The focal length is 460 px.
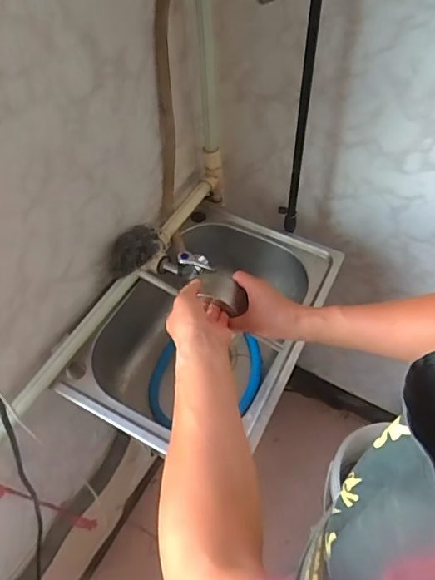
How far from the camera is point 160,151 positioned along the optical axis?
79.5cm

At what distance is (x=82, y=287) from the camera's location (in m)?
0.771

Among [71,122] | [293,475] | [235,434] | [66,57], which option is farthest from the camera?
[293,475]

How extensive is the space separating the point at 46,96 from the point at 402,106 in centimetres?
53.7

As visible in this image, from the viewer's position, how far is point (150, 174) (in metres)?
0.795

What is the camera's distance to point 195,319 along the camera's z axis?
546 millimetres

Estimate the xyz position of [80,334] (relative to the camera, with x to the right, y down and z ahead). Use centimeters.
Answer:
(-21.1, 6.6, 73.8)

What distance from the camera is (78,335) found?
0.737 metres

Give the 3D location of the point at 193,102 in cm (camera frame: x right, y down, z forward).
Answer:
(-4.6, -35.9, 85.8)

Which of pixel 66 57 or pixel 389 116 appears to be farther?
pixel 389 116

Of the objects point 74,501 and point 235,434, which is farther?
point 74,501

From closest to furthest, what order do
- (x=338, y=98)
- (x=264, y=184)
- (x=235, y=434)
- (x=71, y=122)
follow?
1. (x=235, y=434)
2. (x=71, y=122)
3. (x=338, y=98)
4. (x=264, y=184)

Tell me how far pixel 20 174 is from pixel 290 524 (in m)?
1.227

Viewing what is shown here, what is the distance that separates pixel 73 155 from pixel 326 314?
1.280 feet

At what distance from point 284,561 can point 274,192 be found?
1.008 m

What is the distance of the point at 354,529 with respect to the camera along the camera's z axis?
1.126ft

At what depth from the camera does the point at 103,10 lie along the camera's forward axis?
64.5 cm

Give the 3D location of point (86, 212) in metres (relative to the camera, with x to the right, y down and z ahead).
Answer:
(-0.195, -0.117, 0.693)

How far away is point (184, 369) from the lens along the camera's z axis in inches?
19.60

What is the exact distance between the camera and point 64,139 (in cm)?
58.7

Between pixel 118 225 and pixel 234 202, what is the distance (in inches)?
15.52

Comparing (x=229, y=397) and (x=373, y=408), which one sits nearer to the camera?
(x=229, y=397)

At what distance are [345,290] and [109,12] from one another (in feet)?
2.530
